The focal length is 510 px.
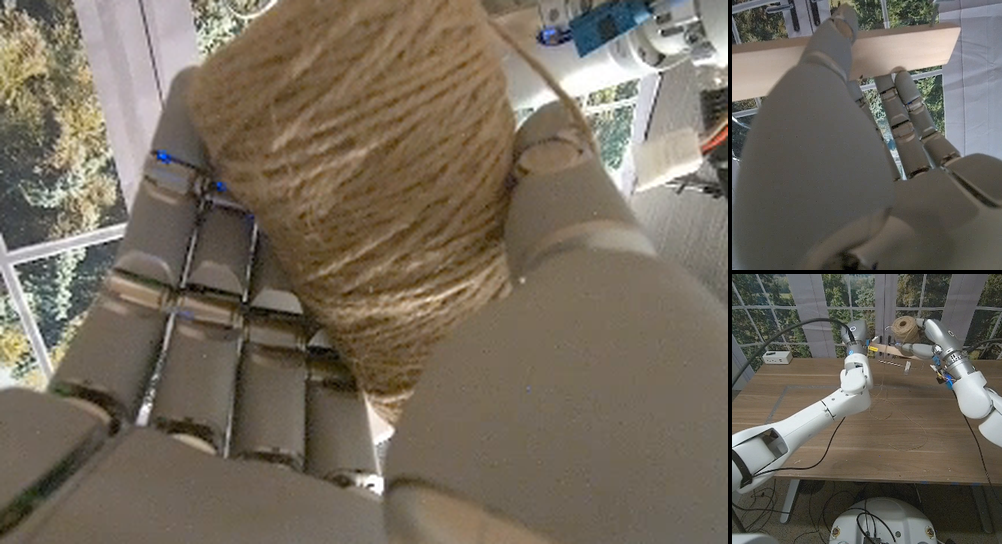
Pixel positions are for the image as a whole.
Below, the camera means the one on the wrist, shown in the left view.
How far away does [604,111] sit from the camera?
943 millimetres

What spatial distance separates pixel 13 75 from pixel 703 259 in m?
2.174

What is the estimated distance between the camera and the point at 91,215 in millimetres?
502

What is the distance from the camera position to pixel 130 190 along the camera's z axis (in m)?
0.519

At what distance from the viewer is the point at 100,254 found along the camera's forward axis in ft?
1.696

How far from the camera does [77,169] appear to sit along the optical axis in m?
0.486

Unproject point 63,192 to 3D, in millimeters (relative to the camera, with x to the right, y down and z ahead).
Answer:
(-284, -67, 483)

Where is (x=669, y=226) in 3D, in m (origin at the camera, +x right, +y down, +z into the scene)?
(1.155, -0.145, 2.045)

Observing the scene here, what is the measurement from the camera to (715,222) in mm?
1915

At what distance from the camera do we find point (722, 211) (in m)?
1.884

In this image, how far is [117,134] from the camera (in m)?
0.498

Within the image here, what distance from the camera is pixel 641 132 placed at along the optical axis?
1.031 meters

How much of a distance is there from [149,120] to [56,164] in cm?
9.3

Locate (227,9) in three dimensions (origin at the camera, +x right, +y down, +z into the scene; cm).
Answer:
(-13.5, -23.3, 52.9)
